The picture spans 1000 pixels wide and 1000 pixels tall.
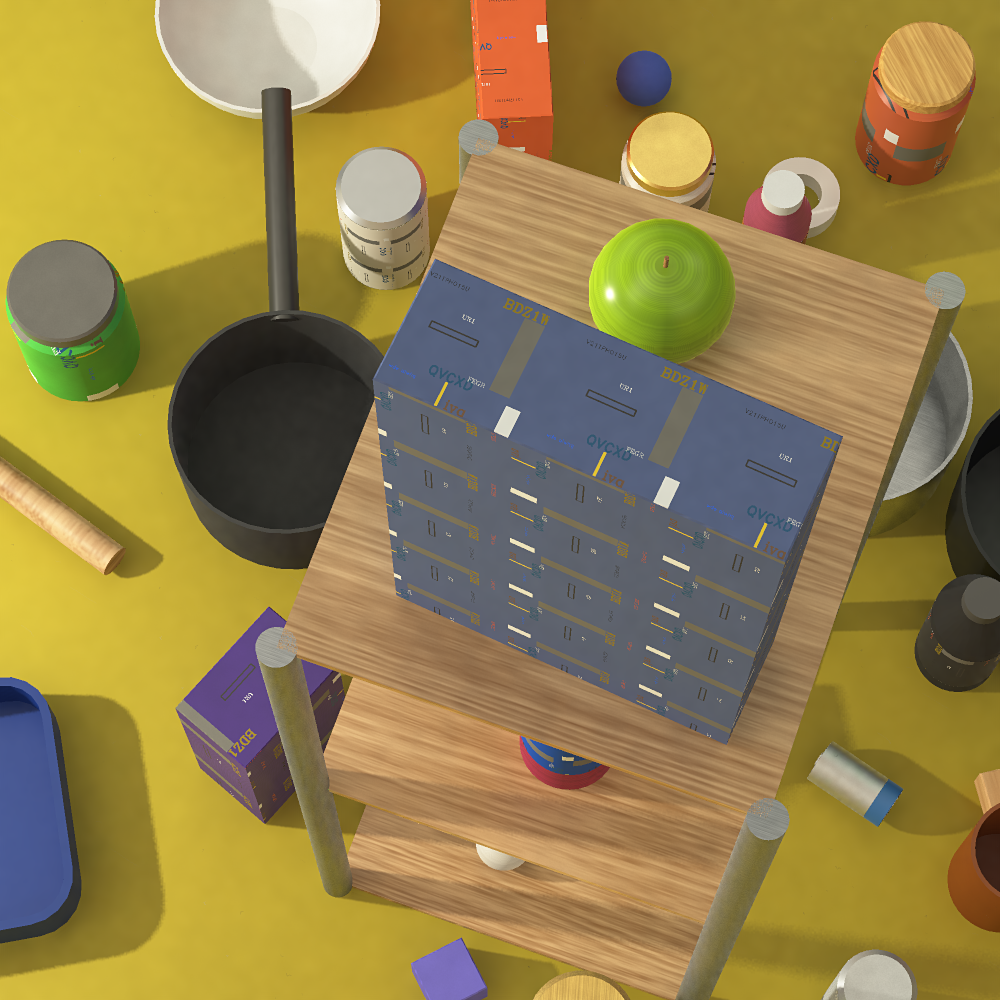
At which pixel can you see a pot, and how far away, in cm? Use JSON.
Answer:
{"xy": [272, 396], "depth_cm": 220.1}

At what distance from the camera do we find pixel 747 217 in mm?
2144

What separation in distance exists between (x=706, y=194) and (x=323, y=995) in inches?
25.44

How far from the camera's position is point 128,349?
216.9 cm

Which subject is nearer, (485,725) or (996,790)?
(485,725)

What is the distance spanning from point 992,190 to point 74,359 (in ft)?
2.342

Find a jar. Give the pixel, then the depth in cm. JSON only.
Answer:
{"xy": [72, 320], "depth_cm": 209.5}

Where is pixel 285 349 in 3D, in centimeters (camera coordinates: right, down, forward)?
(-16.0, -11.2, 218.5)

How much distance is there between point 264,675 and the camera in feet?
4.984

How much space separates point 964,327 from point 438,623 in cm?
84.4

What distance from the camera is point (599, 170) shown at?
226.4 centimetres

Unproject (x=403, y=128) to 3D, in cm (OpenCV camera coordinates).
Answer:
(-7.5, -28.8, 227.5)

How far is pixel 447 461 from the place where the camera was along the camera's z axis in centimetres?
126.0

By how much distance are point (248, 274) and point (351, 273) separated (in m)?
0.079

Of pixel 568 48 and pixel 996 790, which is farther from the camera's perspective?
pixel 568 48

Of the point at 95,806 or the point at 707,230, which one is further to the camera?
the point at 95,806

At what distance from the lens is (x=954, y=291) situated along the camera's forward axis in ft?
5.106

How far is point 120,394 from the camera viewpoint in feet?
7.236

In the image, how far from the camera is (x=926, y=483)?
208.8 cm
